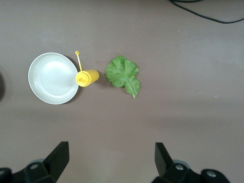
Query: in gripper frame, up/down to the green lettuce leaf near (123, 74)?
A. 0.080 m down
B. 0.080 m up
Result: B
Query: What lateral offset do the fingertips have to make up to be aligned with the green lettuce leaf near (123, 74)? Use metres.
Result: 0.016 m to the right
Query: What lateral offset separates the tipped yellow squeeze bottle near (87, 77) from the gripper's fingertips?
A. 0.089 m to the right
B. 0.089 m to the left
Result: B
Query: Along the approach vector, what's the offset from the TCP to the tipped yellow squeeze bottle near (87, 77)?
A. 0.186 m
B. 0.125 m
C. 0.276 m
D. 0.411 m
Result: C
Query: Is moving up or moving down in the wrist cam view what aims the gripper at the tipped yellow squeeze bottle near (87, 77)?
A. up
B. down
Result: A
